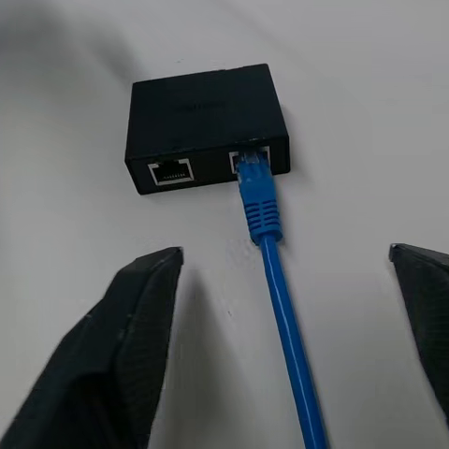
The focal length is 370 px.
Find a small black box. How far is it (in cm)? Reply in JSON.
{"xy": [192, 122], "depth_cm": 13.4}
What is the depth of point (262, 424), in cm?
9.5
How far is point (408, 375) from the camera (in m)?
0.10
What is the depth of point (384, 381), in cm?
9.7
